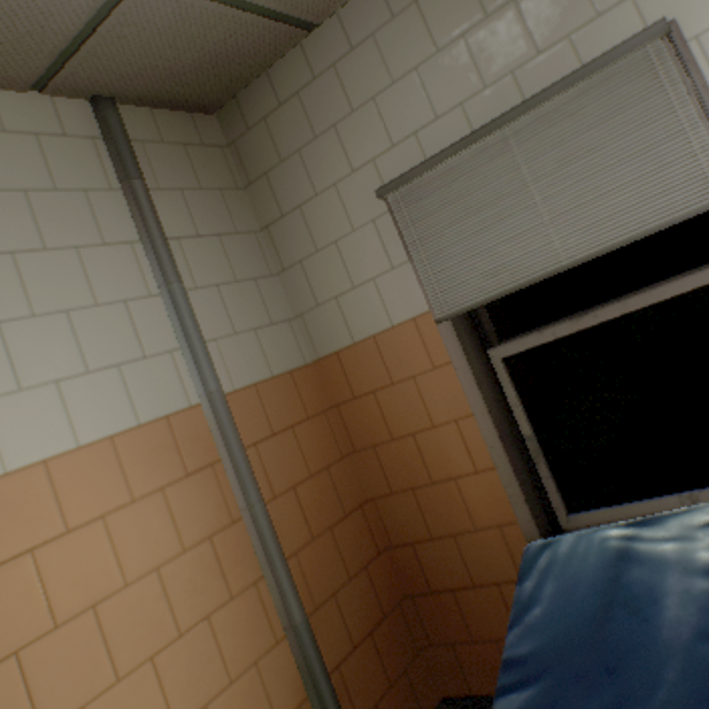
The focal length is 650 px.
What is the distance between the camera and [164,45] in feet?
8.59

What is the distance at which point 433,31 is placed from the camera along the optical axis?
2606 millimetres

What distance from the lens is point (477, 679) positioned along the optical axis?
3.23m

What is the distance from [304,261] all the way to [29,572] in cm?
178

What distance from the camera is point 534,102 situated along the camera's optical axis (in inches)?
91.7

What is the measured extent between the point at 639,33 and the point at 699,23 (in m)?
0.21

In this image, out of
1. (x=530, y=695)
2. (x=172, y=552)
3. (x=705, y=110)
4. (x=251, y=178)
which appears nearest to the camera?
(x=530, y=695)

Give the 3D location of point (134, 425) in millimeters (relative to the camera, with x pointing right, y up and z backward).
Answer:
(-834, -251, -2559)

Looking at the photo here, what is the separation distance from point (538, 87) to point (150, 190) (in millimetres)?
1767

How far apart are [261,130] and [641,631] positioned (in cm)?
273

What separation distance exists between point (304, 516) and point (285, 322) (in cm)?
95

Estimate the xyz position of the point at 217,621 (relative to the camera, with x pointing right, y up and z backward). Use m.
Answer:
(-0.51, -0.98, -2.59)

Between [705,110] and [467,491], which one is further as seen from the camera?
[467,491]

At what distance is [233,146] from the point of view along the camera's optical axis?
3.40 meters

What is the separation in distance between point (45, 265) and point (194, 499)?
1.07 meters

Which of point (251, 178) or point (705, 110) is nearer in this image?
point (705, 110)

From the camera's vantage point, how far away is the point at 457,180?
2.62 metres

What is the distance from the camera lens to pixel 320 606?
2972 millimetres

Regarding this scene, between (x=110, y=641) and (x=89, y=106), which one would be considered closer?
(x=110, y=641)

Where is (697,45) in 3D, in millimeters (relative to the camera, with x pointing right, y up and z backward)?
(1190, 1073, -2070)

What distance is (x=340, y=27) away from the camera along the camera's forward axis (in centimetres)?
286

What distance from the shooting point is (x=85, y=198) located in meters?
2.68

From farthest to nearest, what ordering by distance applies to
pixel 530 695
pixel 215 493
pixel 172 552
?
pixel 215 493, pixel 172 552, pixel 530 695
